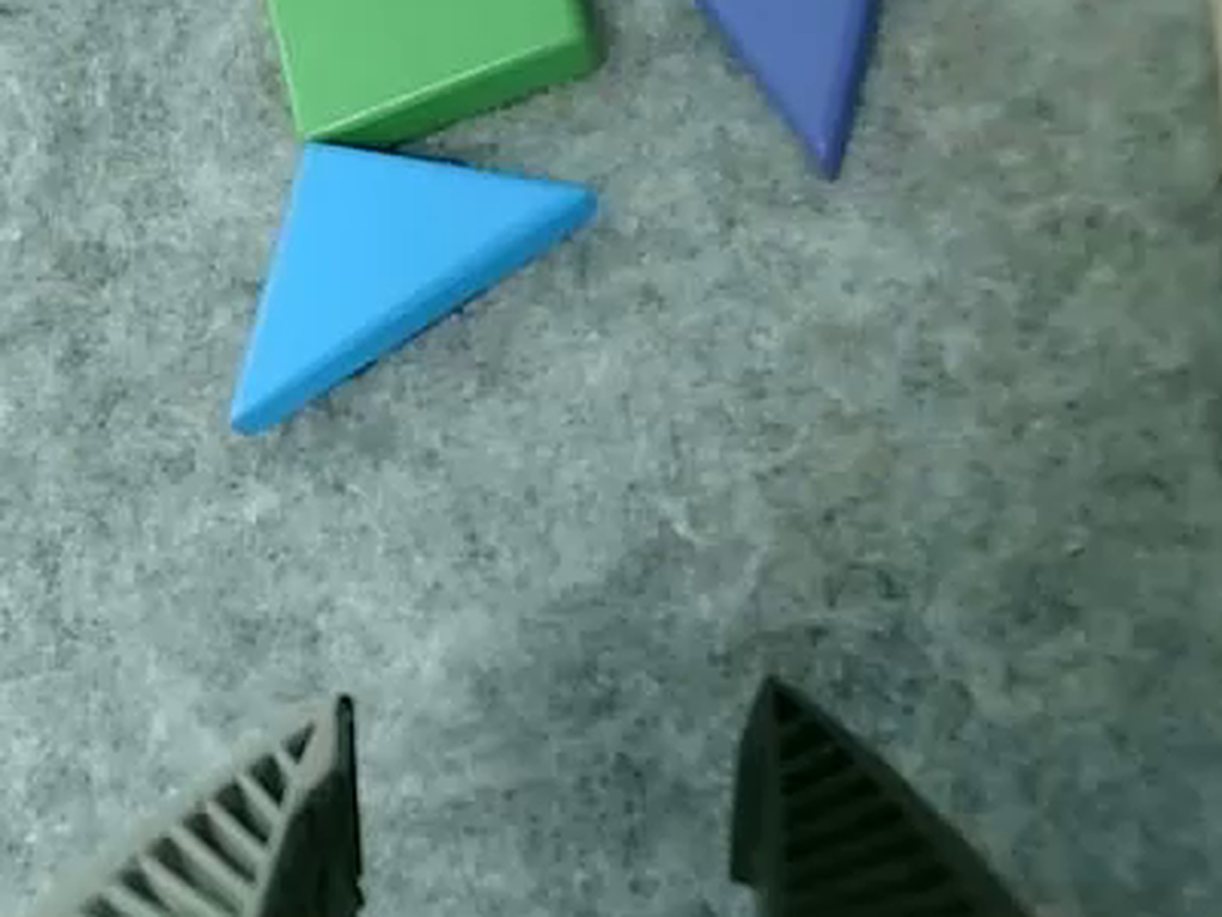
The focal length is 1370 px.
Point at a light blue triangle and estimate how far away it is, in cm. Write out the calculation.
Location: (391, 239)
Opposite edges: (307, 147), (424, 328)
Size in the image = √((424 − 307)² + (328 − 147)²) = 216 px
Physical size ≈ 2.4 cm
Distance = focal length × physical size ÷ size in the image = 1370 × 2.4 ÷ 216 = 15.2 cm
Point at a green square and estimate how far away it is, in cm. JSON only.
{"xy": [425, 1], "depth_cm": 15.0}
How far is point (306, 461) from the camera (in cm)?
15.5
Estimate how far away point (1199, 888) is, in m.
0.127
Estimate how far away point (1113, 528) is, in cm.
13.4
